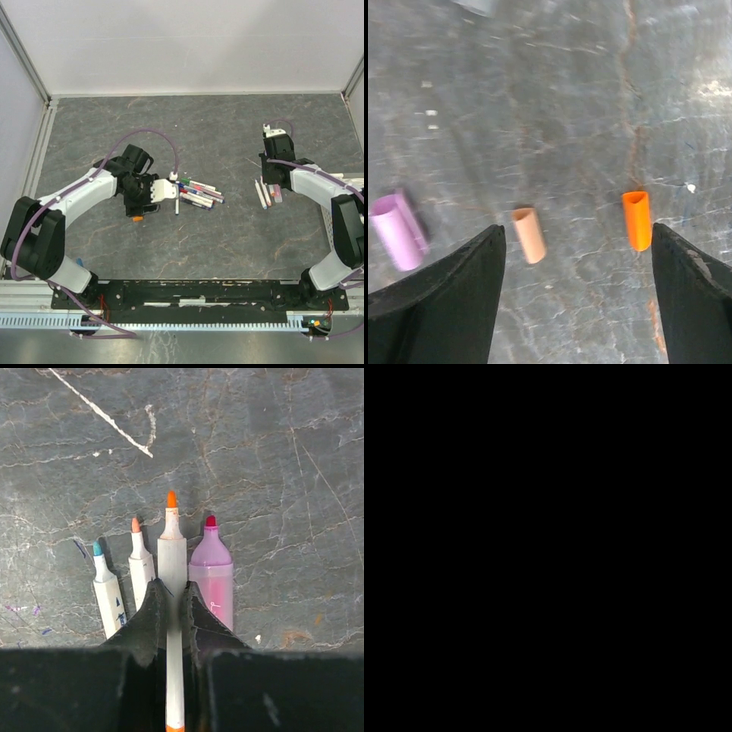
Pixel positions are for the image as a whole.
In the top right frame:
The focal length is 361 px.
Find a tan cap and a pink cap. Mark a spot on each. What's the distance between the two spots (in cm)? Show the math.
Tan cap: at (528, 235), depth ≈ 19.1 cm
Pink cap: at (397, 232), depth ≈ 18.8 cm
Offset in the image plane ≈ 6.9 cm
Depth offset = 19.1 − 18.8 = 0.3 cm
Distance = √(offset in the image plane² + depth offset²) = √(6.9² + 0.3²) = 6.9 cm
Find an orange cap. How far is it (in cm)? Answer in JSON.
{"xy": [636, 219], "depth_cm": 18.1}
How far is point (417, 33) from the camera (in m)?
0.155
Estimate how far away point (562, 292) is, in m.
0.224
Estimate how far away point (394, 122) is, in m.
0.178
